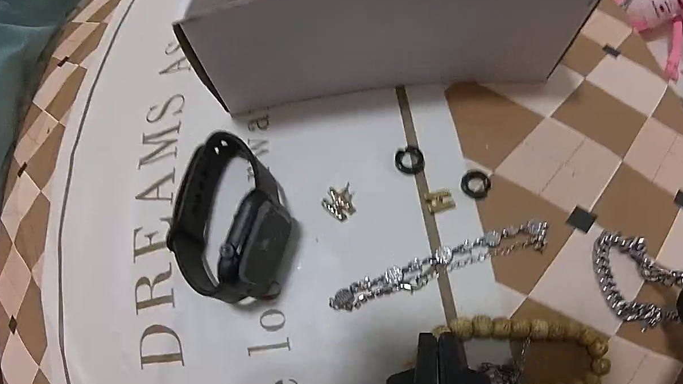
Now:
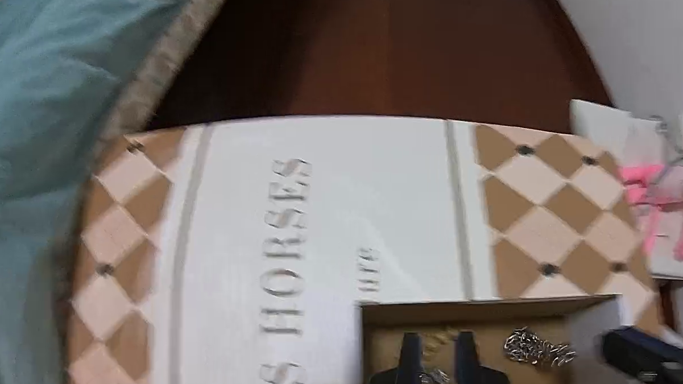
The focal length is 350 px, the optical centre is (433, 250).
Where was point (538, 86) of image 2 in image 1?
out of view
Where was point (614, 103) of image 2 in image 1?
out of view
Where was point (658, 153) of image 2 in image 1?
out of view
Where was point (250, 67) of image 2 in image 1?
out of view
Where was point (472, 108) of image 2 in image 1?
out of view
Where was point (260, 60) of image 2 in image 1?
out of view
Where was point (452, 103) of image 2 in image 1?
out of view
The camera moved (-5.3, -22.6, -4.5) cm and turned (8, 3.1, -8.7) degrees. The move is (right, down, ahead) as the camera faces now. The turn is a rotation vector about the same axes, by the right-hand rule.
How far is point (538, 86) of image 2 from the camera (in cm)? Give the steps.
In image 1: out of view, so can't triangulate
Estimated depth ≈ 104.0 cm
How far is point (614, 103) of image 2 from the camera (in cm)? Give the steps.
In image 1: out of view, so can't triangulate
Estimated depth ≈ 98.3 cm
